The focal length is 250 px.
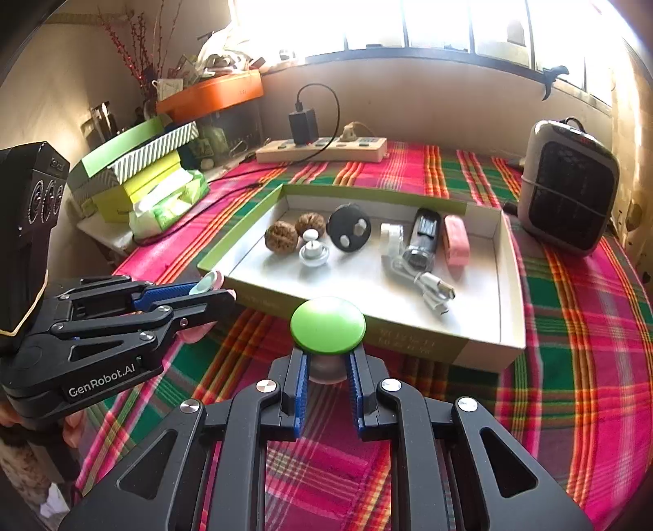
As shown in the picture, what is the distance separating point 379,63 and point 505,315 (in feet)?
1.734

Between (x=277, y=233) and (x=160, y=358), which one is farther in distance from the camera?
(x=277, y=233)

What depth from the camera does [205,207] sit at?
340 mm

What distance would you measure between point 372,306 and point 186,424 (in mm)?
147

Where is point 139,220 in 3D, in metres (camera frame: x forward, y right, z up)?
(0.294, -0.277, 0.080)

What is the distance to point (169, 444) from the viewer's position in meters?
0.051

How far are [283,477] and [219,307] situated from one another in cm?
10.7

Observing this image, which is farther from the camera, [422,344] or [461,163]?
[461,163]

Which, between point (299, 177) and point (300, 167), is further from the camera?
point (300, 167)

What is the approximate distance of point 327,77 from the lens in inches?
17.56

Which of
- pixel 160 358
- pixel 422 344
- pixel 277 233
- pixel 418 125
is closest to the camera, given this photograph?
pixel 160 358

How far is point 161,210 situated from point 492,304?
1.330 feet

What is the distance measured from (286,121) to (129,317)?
0.621m

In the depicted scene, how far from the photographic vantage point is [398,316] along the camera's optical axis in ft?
0.560

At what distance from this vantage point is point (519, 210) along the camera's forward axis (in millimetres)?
210

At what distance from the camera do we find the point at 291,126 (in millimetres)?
407

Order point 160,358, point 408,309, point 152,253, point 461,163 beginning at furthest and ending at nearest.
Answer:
1. point 461,163
2. point 152,253
3. point 408,309
4. point 160,358

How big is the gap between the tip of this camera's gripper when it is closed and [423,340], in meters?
0.054

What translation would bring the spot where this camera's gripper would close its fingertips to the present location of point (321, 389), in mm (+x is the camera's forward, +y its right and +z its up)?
(14, -3, -34)

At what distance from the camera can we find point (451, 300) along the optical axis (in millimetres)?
171

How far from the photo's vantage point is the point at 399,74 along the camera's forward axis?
0.381 m

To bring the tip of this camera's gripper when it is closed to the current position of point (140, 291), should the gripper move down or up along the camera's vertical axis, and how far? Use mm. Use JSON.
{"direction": "up", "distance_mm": 25}

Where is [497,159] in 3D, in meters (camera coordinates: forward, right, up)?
(0.373, 0.342, 0.227)

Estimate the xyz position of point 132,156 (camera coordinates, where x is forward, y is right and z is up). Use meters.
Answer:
(0.292, -0.319, 0.195)

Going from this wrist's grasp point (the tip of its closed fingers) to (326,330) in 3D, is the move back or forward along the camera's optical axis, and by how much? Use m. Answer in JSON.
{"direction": "back", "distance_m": 0.025}

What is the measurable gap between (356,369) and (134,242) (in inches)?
16.01

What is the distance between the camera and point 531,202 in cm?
18.5
